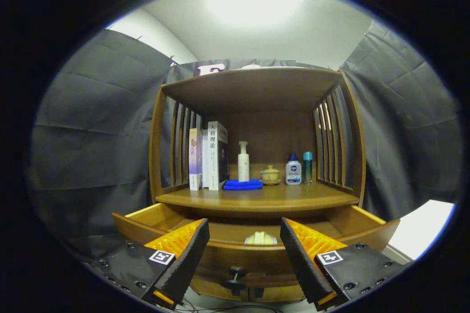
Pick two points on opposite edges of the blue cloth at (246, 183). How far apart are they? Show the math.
True size ≈ 12.9 cm
Edge pixels: (223, 185), (262, 183)
Apparent size = √((262 − 223)² + (185 − 183)²) = 39 px
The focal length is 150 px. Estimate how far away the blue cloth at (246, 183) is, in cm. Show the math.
Distance from the camera = focal length × true size ÷ apparent size = 150 × 12.9 ÷ 39 = 49.6 cm
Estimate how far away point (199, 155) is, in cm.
49.2
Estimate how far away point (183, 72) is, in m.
1.156
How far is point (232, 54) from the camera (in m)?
2.224
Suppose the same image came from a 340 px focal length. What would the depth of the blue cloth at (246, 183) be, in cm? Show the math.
Distance from the camera = focal length × true size ÷ apparent size = 340 × 12.9 ÷ 39 = 112.5 cm
